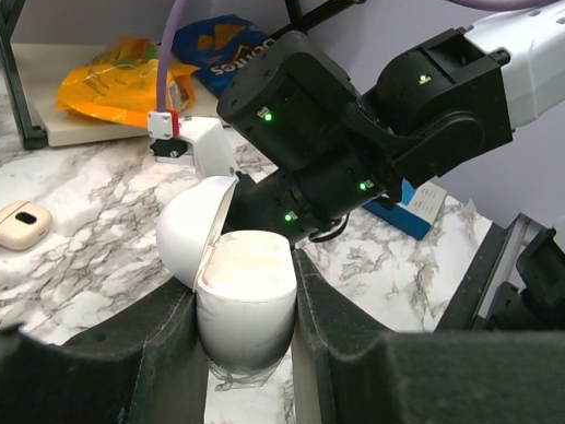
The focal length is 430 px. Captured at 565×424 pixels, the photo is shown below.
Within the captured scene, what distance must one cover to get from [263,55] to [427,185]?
0.475 metres

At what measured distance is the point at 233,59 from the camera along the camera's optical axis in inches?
29.20

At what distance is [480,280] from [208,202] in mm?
561

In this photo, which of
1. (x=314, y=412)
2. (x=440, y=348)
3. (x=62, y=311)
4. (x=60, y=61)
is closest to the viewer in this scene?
(x=440, y=348)

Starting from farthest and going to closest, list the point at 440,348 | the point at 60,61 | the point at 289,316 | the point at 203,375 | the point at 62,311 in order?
the point at 60,61, the point at 62,311, the point at 203,375, the point at 289,316, the point at 440,348

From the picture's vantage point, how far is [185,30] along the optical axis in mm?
805

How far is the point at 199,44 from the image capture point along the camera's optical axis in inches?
30.52

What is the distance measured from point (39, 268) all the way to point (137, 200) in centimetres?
13.6

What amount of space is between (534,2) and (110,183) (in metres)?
0.443

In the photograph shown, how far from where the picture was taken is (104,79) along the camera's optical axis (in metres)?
0.516

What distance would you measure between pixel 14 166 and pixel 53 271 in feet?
0.539

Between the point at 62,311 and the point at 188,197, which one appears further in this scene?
the point at 62,311

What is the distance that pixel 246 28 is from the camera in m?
0.780

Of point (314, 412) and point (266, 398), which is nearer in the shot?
point (314, 412)

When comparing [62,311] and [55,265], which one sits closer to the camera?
[62,311]

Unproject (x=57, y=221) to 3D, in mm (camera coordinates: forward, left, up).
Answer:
(436, 234, -10)

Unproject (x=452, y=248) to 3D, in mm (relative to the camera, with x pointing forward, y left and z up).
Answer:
(617, -243, -52)

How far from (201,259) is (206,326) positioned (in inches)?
0.59

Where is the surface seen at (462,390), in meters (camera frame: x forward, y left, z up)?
(0.031, -0.013, -0.013)

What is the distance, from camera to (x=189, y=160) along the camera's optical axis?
0.319 meters

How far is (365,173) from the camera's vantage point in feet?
0.921

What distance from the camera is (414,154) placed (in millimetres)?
257

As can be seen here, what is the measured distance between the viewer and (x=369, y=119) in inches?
10.16
